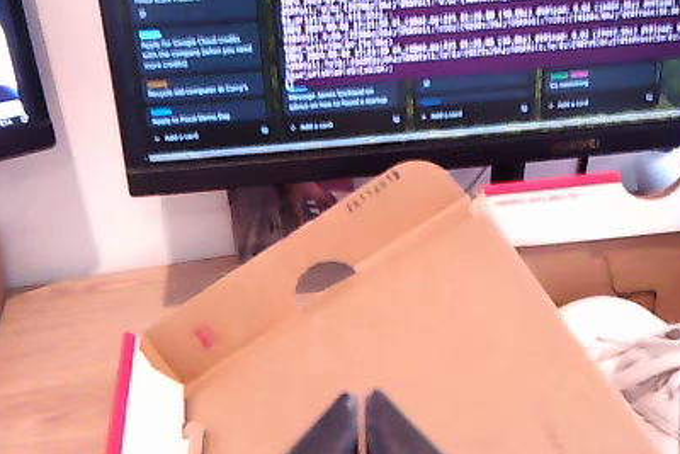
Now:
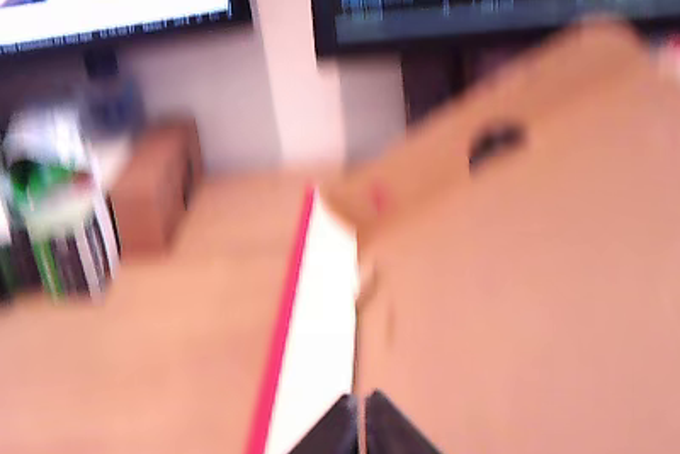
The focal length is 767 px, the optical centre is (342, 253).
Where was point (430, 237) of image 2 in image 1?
[261, 392]
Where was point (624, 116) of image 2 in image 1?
[446, 268]
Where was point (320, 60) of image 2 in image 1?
[133, 188]
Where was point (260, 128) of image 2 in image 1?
[72, 235]
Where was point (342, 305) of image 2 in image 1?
out of view
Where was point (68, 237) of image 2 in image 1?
out of view
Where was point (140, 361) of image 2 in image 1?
out of view
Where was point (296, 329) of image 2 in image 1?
out of view
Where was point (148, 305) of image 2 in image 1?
out of view
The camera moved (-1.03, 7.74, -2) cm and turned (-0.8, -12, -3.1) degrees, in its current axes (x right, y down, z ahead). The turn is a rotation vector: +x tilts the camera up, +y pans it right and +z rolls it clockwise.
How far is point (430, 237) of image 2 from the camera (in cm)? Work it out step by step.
Match in image 1: (261, 392)
Lens distortion: small
Without the rotation = (261, 392) rotated by (0.8, 12, 3.1) degrees = (415, 381)
Disparity in y = 381 - 237 = 144 px
Pixels from centre = 381 - 253 = 128 px
Depth = (focal length * move down - pixels from centre * move ahead) / disparity = (767 * 7.74 - 128 * (-2)) / 144 = (5936.58 - (-256)) / 144 = 6192.58 / 144 = 43.0 cm
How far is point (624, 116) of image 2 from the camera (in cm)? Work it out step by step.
Match in image 1: (446, 268)
Lens distortion: small
Without the rotation = (446, 268) rotated by (0.8, 12, 3.1) degrees = (616, 268)
Disparity in y = 268 - 116 = 152 px
Pixels from centre = 268 - 253 = 15 px
Depth = (focal length * move down - pixels from centre * move ahead) / disparity = (767 * 7.74 - 15 * (-2)) / 152 = (5936.58 - (-30)) / 152 = 5966.58 / 152 = 39.3 cm
